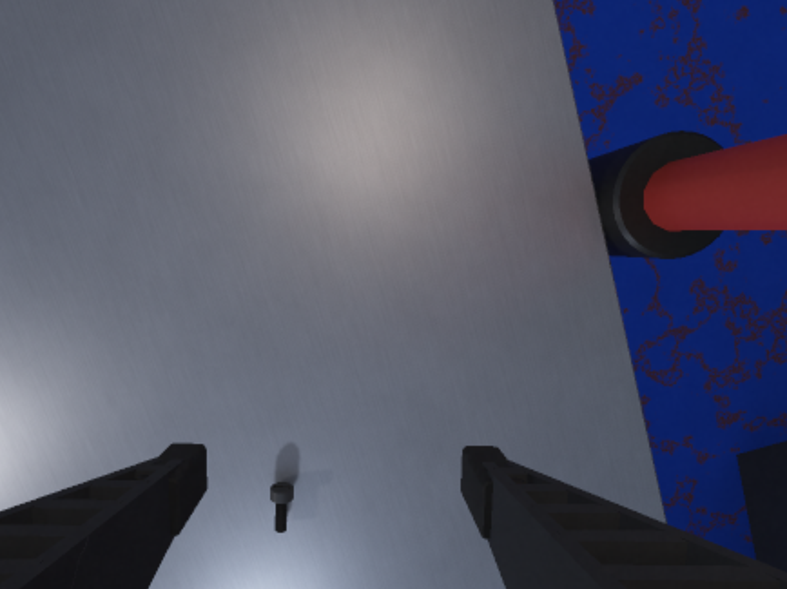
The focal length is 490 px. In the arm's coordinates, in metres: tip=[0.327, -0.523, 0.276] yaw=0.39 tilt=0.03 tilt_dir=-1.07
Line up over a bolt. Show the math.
Bolt: at (281, 497)
Spot straight below the gripper: (345, 317)
Gap right in the image ~ -0.049 m
Gap up in the image ~ -0.141 m
Image right, in the arm's axes = (cos(yaw), sin(yaw)) = (cos(0.39), sin(0.39)) = (0.925, 0.380)
Image up, in the arm's axes = (-sin(yaw), cos(yaw)) = (-0.380, 0.925)
Move = gap right * image right + gap up * image up = -0.049 * (0.925, 0.380) + (-0.141) * (-0.380, 0.925) = (0.008, -0.149) m
Goal = tip + move = (0.327, -0.523) + (0.008, -0.149) = (0.335, -0.672) m
Distance to move = sqrt(0.008**2 + (-0.149)**2) = 0.149 m
Lined up before the move (within 0.02 m)? 0.149 >= 0.02, so no
